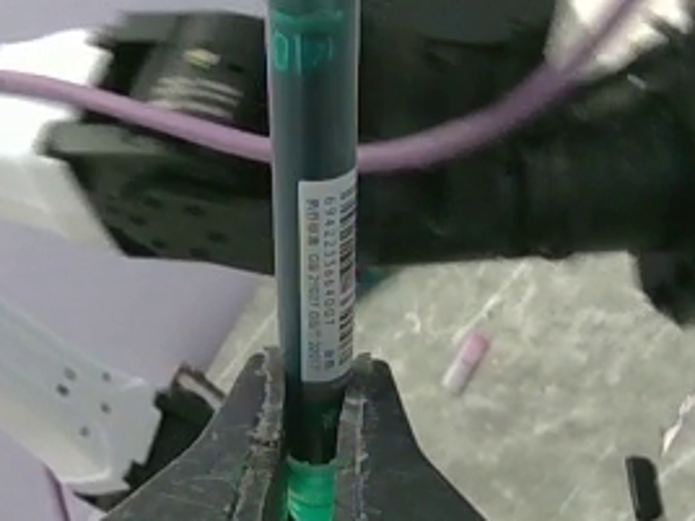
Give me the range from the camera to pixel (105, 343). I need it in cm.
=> around 91.0 cm
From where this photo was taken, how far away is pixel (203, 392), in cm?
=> around 89.7 cm
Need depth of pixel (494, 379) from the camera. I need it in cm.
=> around 61.6 cm
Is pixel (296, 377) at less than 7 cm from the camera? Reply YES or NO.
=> NO
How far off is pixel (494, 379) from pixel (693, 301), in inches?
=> around 11.0 in
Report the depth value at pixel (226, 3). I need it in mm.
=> around 909 mm
